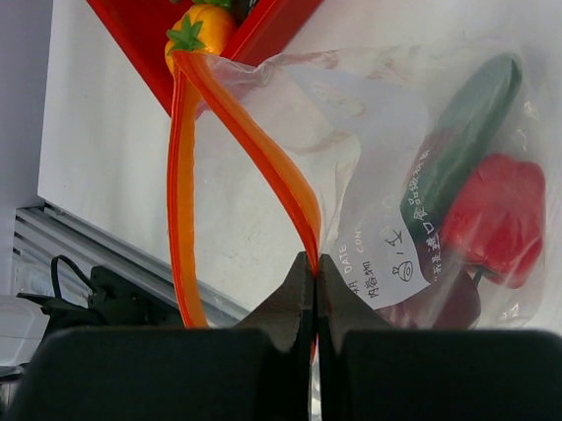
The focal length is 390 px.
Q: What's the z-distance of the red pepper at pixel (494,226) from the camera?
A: 29.3 centimeters
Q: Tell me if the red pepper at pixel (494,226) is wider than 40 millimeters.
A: Yes
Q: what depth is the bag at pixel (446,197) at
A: 29.8 centimeters
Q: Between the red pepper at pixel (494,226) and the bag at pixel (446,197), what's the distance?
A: 4.2 centimeters
